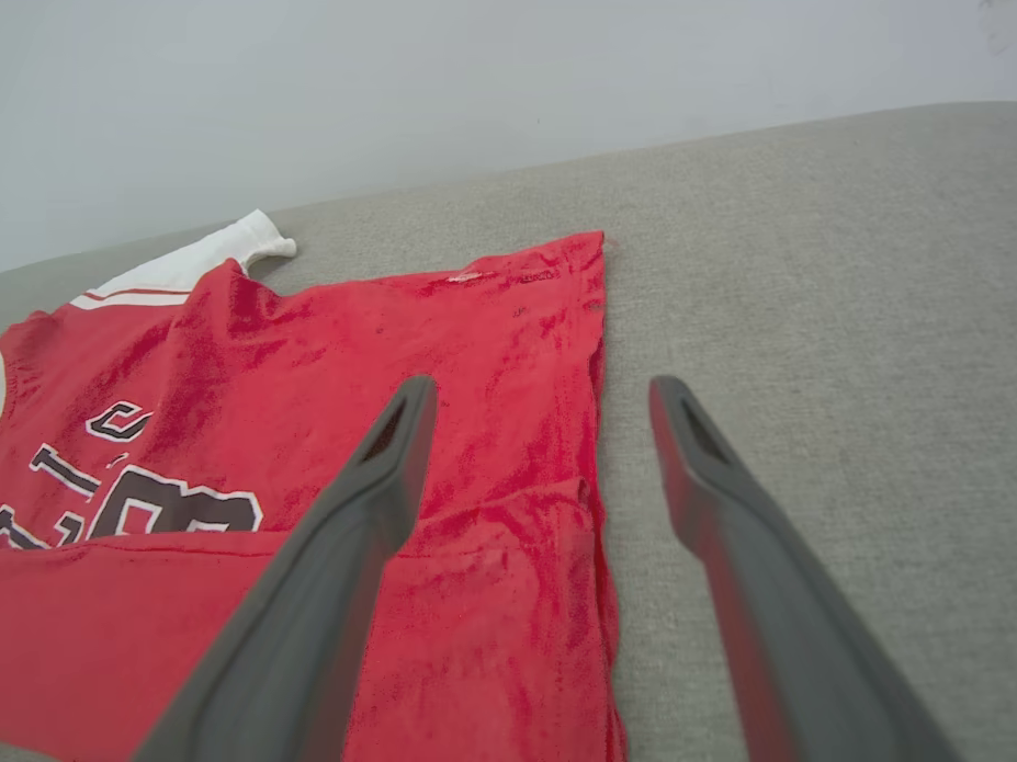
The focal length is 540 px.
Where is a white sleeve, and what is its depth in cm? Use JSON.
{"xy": [155, 283], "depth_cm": 35.2}
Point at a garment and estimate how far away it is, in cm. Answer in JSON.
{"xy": [173, 404], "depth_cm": 25.3}
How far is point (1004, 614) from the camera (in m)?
0.149
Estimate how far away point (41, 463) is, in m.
0.258
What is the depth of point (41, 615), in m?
0.202
